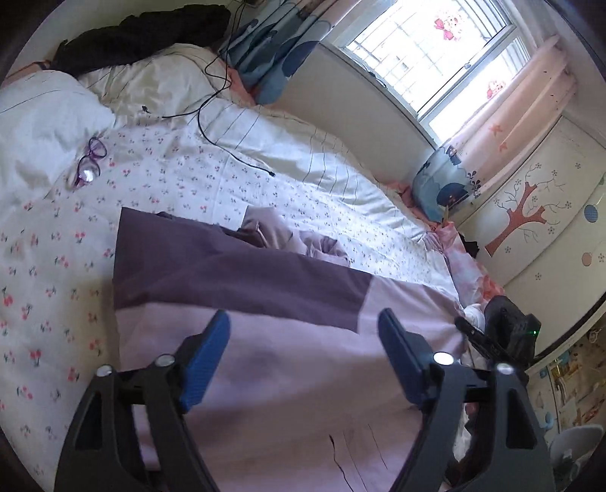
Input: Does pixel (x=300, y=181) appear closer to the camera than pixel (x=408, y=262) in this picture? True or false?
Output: True
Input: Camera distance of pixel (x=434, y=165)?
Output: Approximately 43.7 inches
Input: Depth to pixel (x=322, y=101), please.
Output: Approximately 35.6 inches
